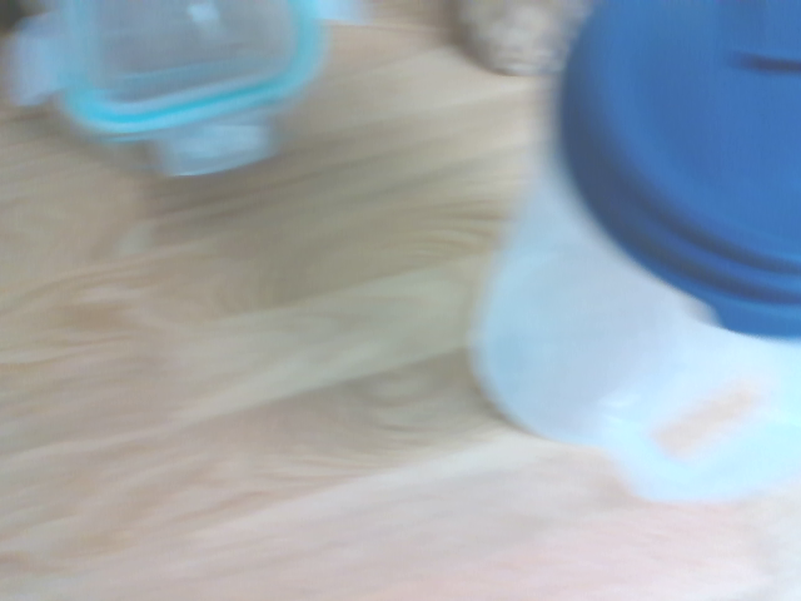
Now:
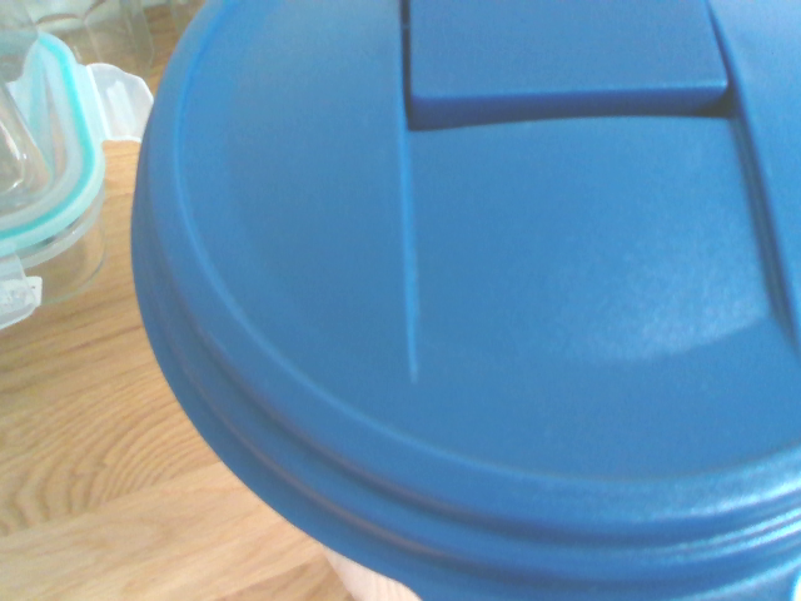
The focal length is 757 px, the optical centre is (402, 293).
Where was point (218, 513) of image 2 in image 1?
[385, 315]
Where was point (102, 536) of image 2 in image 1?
[302, 322]
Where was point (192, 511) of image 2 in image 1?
[366, 311]
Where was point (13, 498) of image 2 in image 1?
[237, 290]
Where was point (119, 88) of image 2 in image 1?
out of view
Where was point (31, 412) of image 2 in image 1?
[245, 229]
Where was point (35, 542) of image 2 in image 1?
[255, 321]
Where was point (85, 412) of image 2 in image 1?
[285, 233]
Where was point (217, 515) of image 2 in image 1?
[384, 316]
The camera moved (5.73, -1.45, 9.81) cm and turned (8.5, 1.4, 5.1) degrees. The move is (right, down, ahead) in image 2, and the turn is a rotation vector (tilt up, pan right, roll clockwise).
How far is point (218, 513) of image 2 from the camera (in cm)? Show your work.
In image 1: (385, 315)
Lens distortion: small
Without the rotation = (385, 315) rotated by (-8.5, -1.4, -5.1) degrees = (373, 431)
Shift in x = 373 - 218 = 155 px
Pixels from centre = 373 - 402 = -29 px
Depth = (focal length * move right - pixels from centre * move ahead) / shift = (757 * 5.73 - (-29) * 9.81) / 155 = (4337.61 - (-284.49)) / 155 = 4622.1 / 155 = 29.8 cm
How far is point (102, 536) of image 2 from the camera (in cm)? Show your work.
In image 1: (302, 322)
Lens distortion: small
Without the rotation = (302, 322) rotated by (-8.5, -1.4, -5.1) degrees = (289, 446)
Shift in x = 289 - 102 = 187 px
Pixels from centre = 289 - 402 = -113 px
Depth = (focal length * move right - pixels from centre * move ahead) / shift = (757 * 5.73 - (-113) * 9.81) / 187 = (4337.61 - (-1108.53)) / 187 = 5446.14 / 187 = 29.1 cm
